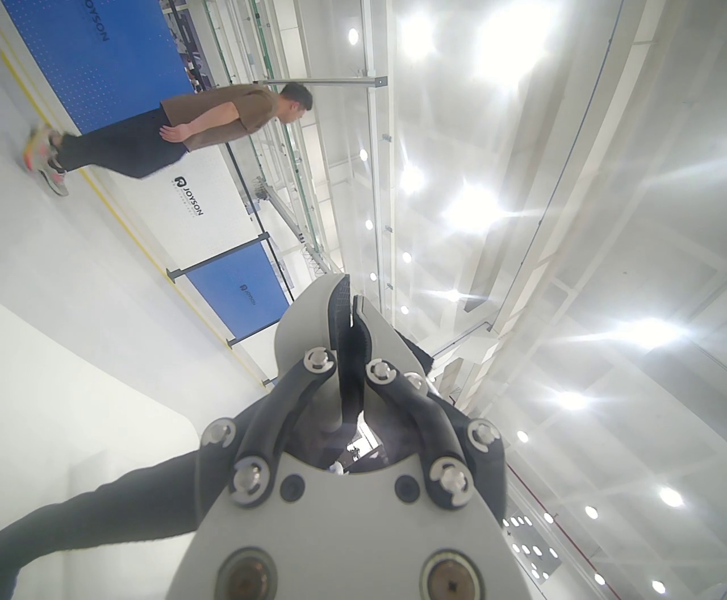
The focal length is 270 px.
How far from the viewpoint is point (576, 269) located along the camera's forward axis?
9.399ft

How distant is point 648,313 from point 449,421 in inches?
144.12

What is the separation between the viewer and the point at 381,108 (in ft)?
12.38

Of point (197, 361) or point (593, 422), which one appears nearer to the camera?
point (197, 361)

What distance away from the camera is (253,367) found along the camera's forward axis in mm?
4416

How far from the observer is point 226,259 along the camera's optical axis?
328.8 cm

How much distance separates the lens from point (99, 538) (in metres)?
0.06

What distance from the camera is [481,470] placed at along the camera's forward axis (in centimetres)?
6.5

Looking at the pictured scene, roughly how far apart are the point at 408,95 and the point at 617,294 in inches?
131.54

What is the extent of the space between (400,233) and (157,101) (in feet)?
12.56

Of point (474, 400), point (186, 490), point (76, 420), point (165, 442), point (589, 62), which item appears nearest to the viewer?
point (186, 490)

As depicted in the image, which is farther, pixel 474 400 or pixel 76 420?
pixel 474 400

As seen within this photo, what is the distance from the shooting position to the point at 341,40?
375.1 centimetres

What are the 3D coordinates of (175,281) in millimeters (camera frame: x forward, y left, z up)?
(3206, 2151, 218)

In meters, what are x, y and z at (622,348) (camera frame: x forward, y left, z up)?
(2.771, -2.921, -0.532)

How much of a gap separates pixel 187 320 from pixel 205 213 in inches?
49.61

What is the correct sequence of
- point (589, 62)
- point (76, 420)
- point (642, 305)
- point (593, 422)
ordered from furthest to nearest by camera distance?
point (593, 422), point (642, 305), point (589, 62), point (76, 420)

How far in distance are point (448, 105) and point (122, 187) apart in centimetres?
354.5

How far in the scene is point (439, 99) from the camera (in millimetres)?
3090

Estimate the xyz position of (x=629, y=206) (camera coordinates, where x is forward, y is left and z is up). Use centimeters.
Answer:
(221.2, -241.9, 81.7)

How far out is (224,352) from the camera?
393.9cm

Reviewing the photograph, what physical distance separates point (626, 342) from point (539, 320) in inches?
37.60
